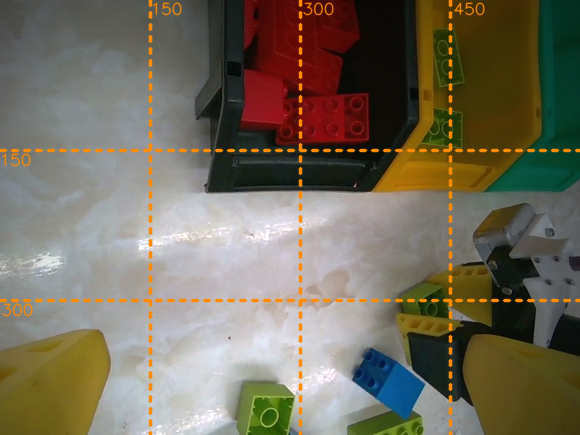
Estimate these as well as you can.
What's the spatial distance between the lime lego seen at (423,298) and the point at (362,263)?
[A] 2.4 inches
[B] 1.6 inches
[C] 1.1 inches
[A]
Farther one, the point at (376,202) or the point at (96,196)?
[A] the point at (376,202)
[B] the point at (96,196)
[A]
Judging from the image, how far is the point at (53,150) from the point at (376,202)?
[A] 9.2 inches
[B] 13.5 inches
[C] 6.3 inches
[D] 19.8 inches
[A]
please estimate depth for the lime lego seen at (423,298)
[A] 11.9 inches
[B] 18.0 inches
[A]
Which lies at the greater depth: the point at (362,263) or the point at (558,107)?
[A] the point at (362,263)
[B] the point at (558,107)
[B]
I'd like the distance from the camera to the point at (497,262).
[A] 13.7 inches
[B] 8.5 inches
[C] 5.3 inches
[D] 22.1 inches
[B]
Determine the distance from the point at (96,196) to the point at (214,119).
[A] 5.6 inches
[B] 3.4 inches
[B]
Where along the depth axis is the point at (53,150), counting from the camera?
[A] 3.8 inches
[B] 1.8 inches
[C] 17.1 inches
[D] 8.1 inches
[D]
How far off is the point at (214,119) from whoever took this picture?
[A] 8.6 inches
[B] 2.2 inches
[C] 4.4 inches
[A]
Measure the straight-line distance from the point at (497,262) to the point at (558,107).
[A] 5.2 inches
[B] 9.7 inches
[B]
